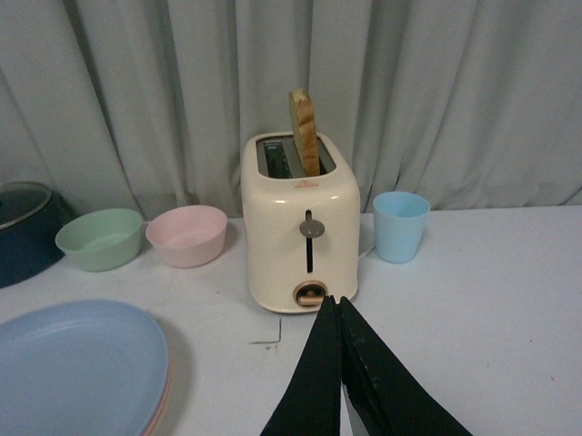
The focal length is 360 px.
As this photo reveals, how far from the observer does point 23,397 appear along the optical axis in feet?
1.16

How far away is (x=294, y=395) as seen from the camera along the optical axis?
6.5 centimetres

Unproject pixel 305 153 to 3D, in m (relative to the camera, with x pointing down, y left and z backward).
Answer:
(-0.078, -0.015, -0.412)

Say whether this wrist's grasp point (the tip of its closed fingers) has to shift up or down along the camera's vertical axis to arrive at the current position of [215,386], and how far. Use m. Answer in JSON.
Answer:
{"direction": "down", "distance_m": 0.140}

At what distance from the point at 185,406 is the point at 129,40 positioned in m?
0.43

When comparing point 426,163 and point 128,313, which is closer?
point 128,313

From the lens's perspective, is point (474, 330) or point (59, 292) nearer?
point (474, 330)

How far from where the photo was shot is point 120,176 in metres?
0.58

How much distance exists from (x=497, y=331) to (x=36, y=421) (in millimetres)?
482

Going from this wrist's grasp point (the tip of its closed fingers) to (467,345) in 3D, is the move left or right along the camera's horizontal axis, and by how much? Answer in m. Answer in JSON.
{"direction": "right", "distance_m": 0.187}

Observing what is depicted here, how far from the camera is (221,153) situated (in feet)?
1.83

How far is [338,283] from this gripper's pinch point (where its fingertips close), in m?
0.32

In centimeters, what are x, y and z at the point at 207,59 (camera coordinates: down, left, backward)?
(-21.4, 11.0, -47.3)

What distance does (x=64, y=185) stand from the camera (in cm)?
58.3

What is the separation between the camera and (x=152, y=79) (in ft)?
1.59

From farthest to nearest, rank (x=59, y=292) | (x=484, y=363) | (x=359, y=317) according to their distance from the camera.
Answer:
(x=59, y=292)
(x=484, y=363)
(x=359, y=317)

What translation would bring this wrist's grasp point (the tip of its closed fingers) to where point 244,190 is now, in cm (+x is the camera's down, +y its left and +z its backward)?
(-5.9, 6.1, -30.7)

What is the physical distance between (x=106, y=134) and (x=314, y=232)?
0.39 meters

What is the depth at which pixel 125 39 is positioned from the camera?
46.8cm

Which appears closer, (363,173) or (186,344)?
(186,344)

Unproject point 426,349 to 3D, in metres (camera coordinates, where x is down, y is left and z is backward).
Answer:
(0.139, -0.147, -0.394)

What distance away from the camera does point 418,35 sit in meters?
0.46

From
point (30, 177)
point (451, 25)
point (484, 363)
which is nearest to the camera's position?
point (484, 363)

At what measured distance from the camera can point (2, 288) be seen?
0.51 m

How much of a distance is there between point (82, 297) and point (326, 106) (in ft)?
1.40

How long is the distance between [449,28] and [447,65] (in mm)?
46

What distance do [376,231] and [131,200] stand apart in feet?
1.33
